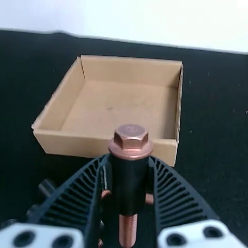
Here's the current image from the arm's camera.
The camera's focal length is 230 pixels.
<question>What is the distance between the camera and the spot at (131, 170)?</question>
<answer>11.7 centimetres</answer>
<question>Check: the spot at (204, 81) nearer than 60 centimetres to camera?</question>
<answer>Yes</answer>
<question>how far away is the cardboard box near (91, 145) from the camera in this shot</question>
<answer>26.4 centimetres</answer>
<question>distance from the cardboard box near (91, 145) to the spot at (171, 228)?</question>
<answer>19.5 centimetres</answer>
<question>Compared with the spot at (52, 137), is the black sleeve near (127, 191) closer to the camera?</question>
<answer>Yes</answer>
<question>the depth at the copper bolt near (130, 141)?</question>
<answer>11.4 centimetres</answer>
